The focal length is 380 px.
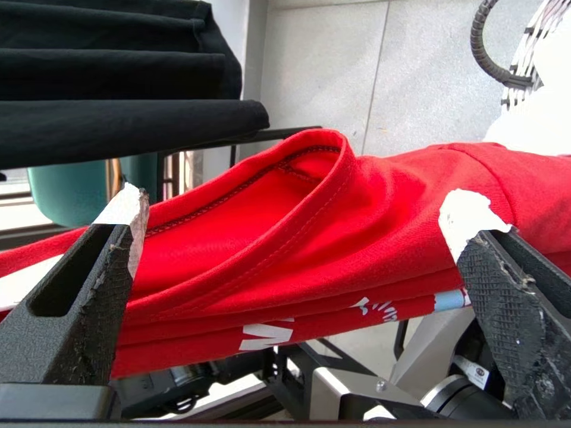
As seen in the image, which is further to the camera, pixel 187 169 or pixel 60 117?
pixel 187 169

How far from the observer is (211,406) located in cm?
124.8

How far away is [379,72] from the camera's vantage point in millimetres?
1072

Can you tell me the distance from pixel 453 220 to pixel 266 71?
1538mm

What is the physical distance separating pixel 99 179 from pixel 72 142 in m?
0.669

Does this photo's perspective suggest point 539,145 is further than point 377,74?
No

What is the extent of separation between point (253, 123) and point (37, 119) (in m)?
0.277

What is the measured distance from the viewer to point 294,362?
0.569 meters

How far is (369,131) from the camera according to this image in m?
1.132

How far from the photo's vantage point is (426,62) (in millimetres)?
955

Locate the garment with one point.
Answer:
(298, 238)

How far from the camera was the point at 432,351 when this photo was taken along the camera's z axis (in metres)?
0.709

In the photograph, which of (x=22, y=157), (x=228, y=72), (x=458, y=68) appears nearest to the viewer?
(x=22, y=157)

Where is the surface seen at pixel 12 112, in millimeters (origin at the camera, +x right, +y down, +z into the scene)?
(-292, -109, 395)

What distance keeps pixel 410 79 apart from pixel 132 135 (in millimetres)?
768

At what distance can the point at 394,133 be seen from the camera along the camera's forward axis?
3.473ft

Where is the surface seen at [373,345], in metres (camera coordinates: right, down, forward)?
(0.260, 0.389, 1.151)

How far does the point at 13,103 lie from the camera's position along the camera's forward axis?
401 mm
